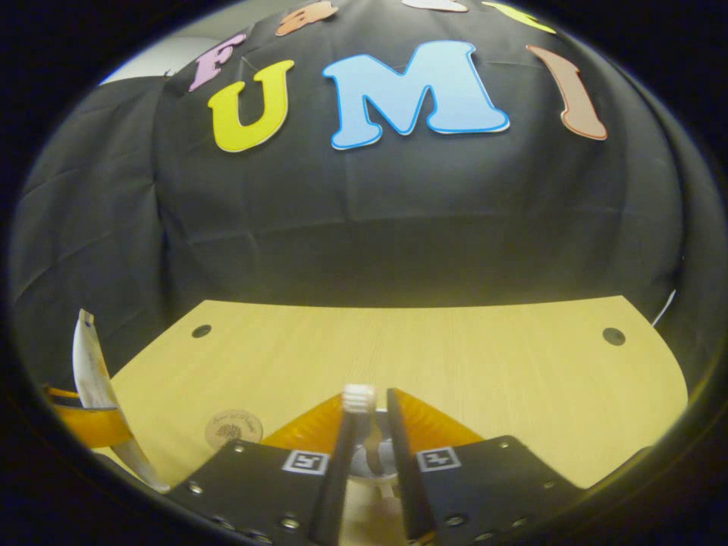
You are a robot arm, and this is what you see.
sensor-to-point at (180, 225) distance: 0.668 metres
estimated 3D distance, the point at (180, 225) to the point at (517, 293): 1.025 metres
sensor-to-point at (538, 416) distance: 0.177 metres
the point at (538, 416) → the point at (474, 252) length: 0.349 metres
the point at (255, 290) vs the point at (474, 252) depth delta: 0.229 metres
